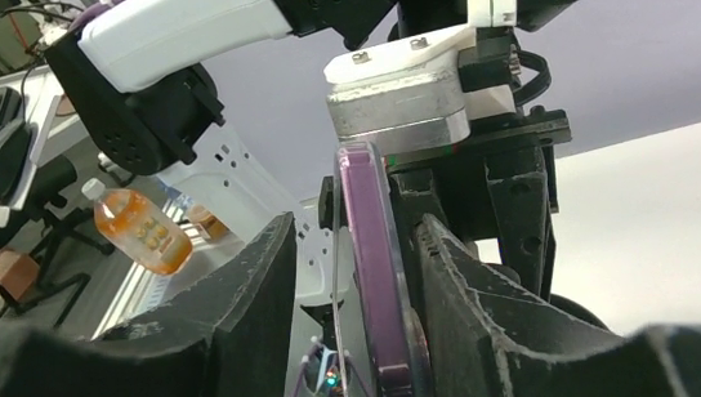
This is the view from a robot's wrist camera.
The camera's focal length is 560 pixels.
The phone at pixel (380, 289) or the spot at (164, 128): which one is nearer the camera?
Answer: phone at pixel (380, 289)
The spot at (500, 116) vs the spot at (647, 377): is the first one nearer the camera?
Answer: No.
What is the distance between the spot at (164, 128) and the phone at pixel (380, 289), measured point to point, in centimeters?
Answer: 34.6
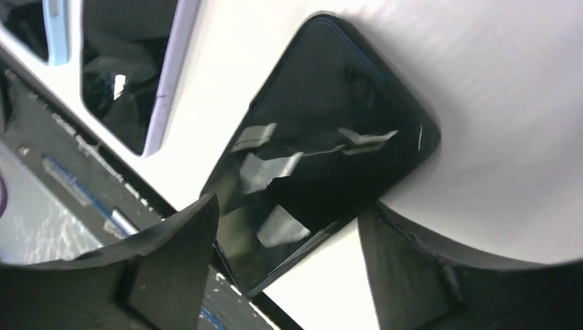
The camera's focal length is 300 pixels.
The spot at (223, 14) vs the spot at (58, 157): is the first one nearer the camera?
Answer: Yes.
What is the distance between the spot at (223, 14) and the dark phone at pixel (323, 138), measured point to point, in centimeters?
Answer: 8.1
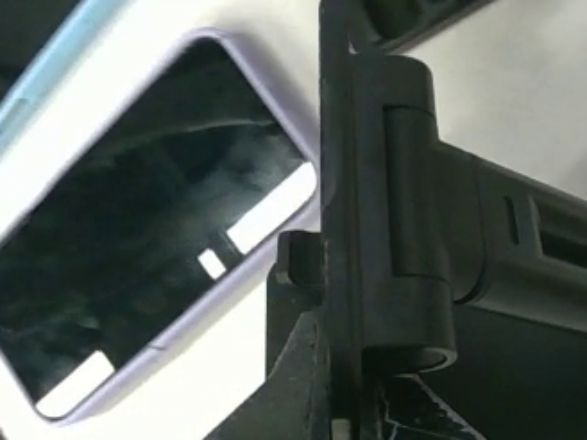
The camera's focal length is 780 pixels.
The spot at (183, 222) vs the spot at (584, 204): is the first one nearer the camera?
Answer: No.
What is the distance between the black folding stand at pixel (534, 260) and the spot at (584, 204), measured point to point, in centimeters?
Answer: 2.2
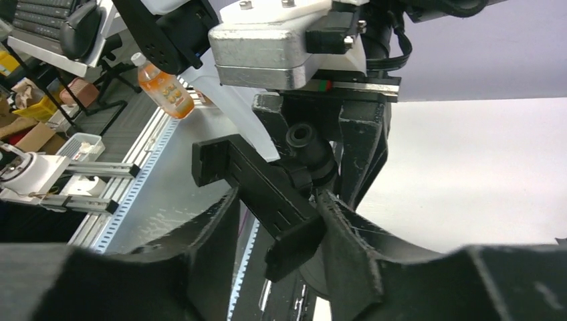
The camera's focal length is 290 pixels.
The clamp at pixel (267, 194) vs the spot at (408, 148): is the first one nearer the camera?
Answer: Yes.
What is the distance between the spot at (285, 296) and the clamp at pixel (267, 194), measured point to point, in centimeters?
Answer: 40.1
